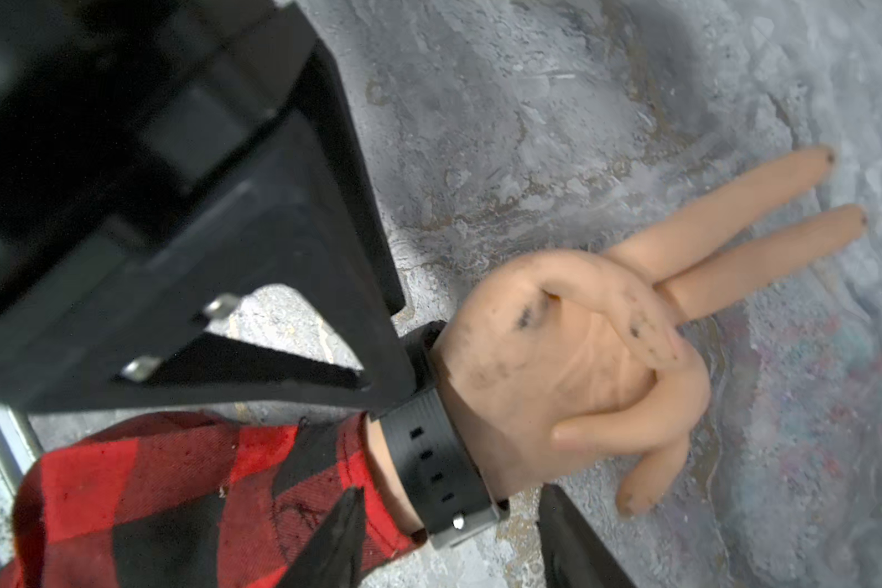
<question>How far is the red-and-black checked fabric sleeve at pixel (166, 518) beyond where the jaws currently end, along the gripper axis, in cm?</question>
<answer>around 2.6 centimetres</answer>
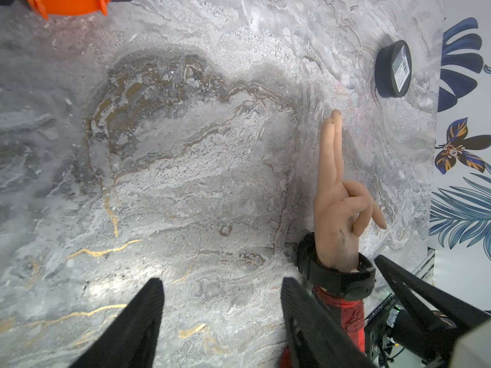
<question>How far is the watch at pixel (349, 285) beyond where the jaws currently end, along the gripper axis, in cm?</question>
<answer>around 8.8 centimetres</answer>
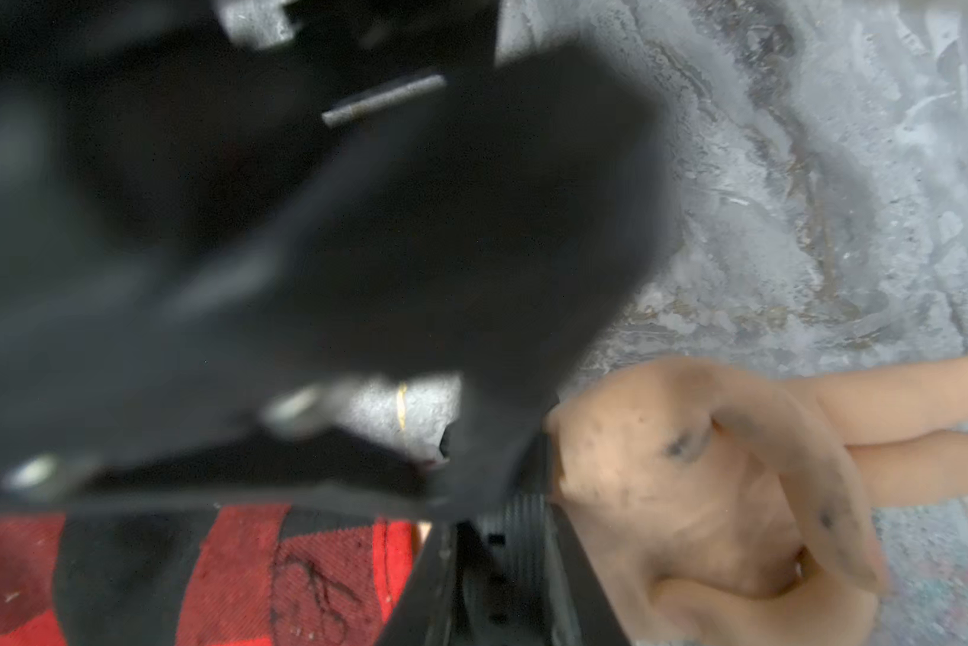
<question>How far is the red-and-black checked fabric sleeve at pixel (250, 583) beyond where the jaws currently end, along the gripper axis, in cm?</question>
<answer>around 1.0 centimetres</answer>
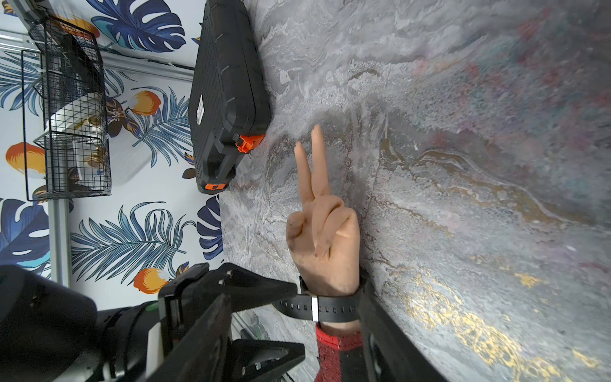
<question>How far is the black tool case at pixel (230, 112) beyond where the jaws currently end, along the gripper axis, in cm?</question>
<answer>around 29.5 centimetres</answer>
